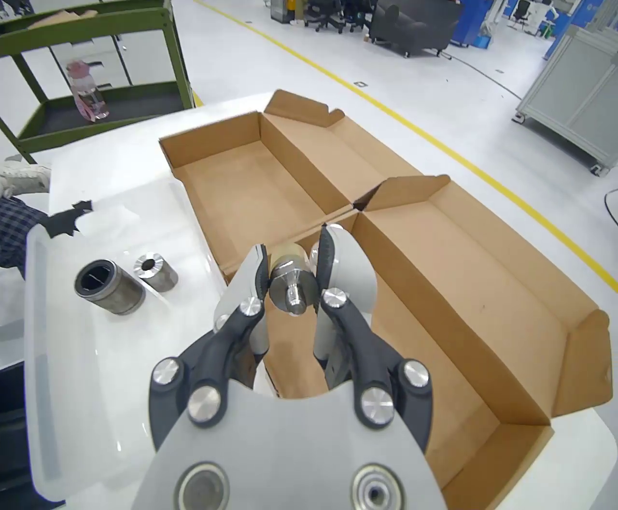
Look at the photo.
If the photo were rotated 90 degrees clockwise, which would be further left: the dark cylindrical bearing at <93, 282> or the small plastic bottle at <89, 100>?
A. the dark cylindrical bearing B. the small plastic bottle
A
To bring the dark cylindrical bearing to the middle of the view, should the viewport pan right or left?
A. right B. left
B
